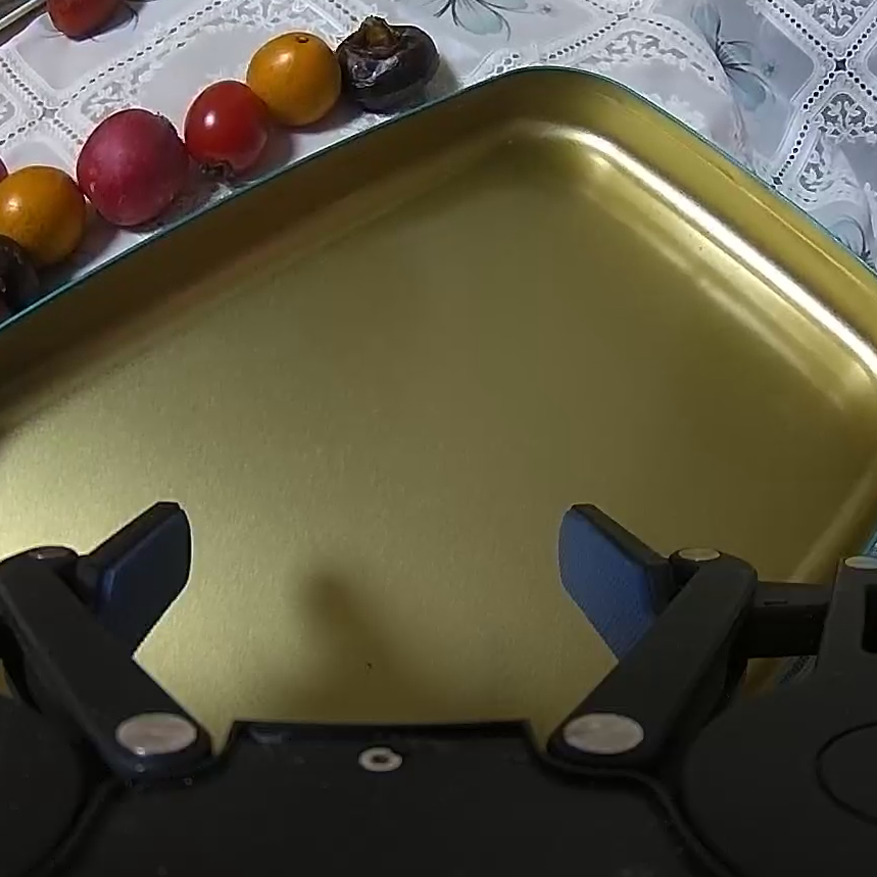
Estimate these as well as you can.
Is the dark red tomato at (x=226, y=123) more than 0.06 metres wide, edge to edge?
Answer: No.
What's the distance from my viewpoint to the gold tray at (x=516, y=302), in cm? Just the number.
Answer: 26.6
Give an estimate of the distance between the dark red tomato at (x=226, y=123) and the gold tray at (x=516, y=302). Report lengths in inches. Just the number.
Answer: 4.9
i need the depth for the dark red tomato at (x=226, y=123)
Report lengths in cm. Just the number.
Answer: 26.9
